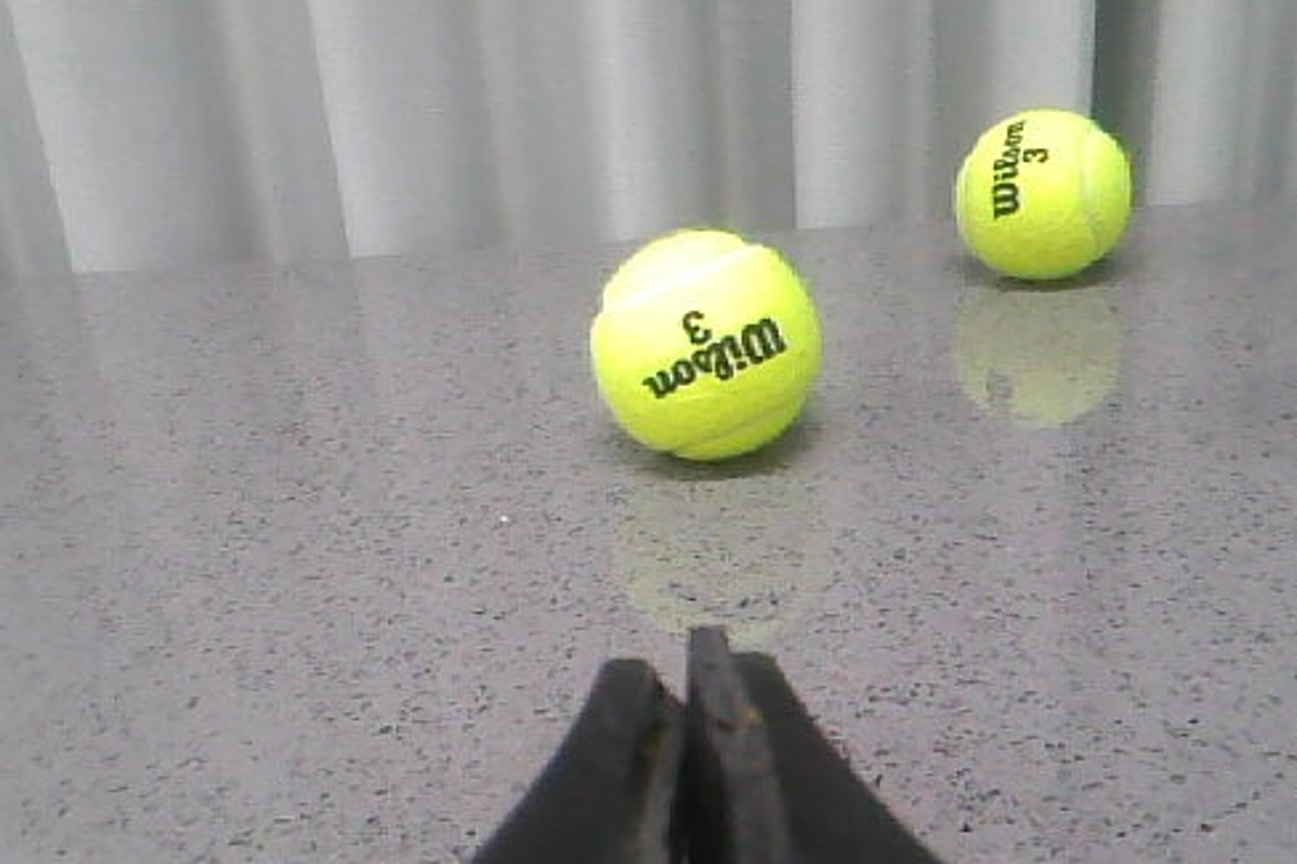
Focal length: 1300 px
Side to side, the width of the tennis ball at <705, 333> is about 2.6 inches.
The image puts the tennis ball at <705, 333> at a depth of 14.1 inches.
